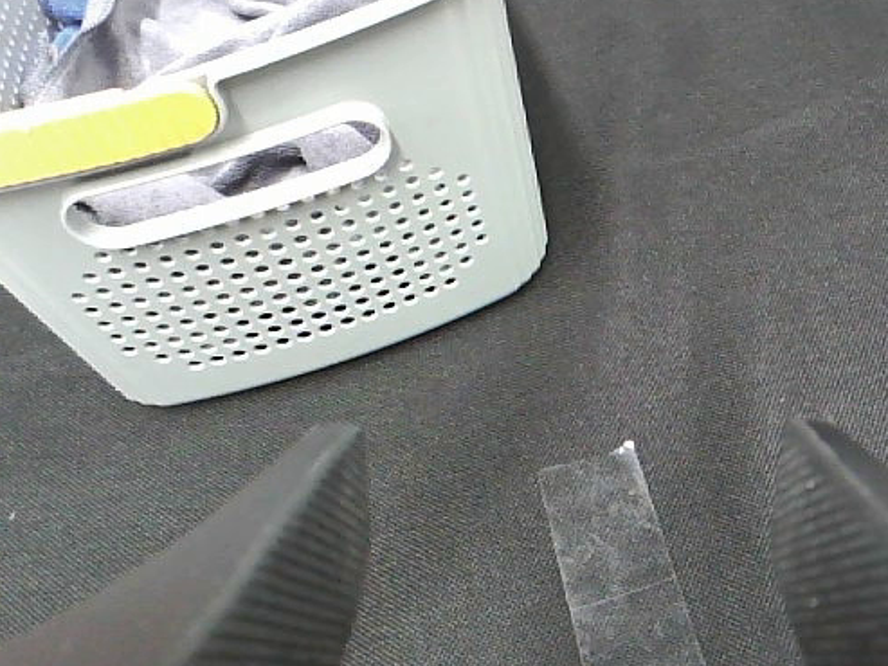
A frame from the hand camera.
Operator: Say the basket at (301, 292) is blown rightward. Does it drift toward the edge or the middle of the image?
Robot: the middle
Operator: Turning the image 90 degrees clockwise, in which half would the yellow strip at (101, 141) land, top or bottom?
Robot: top
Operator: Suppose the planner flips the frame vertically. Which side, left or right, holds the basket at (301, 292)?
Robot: left
